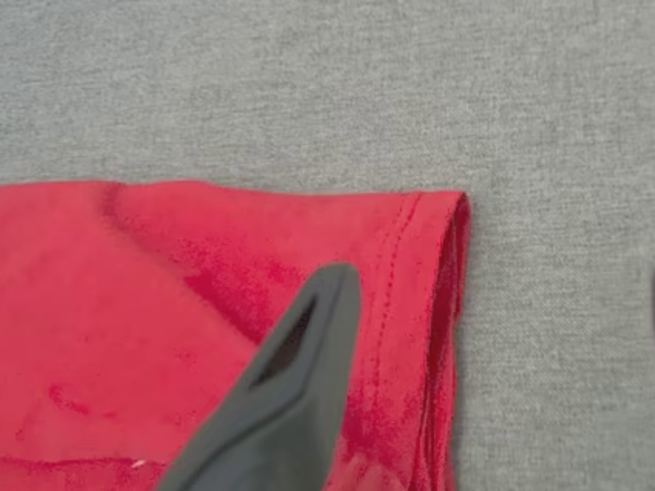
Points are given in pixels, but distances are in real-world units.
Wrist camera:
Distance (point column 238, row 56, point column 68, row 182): 0.070 m
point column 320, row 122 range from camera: 0.249 m
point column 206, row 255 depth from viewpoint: 0.239 m
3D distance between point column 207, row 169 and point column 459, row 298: 0.099 m
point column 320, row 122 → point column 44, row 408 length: 0.119 m
